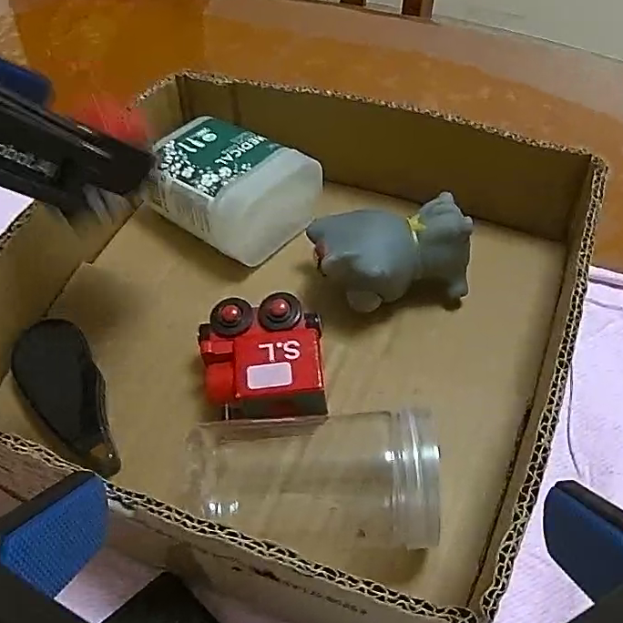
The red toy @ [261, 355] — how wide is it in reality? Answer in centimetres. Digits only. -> 5.0
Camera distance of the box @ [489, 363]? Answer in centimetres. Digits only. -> 30.9
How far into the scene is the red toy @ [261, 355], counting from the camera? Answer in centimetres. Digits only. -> 27.5
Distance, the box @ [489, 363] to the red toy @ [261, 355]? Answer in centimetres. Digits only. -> 10.8
